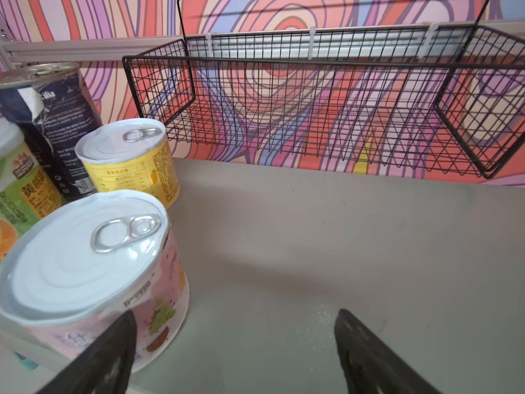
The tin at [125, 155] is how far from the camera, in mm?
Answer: 174mm.
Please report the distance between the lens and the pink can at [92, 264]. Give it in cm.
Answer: 10.0cm.
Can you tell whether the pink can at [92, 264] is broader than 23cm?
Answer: No.
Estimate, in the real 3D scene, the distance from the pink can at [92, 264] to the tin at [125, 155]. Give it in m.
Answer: 0.097m.
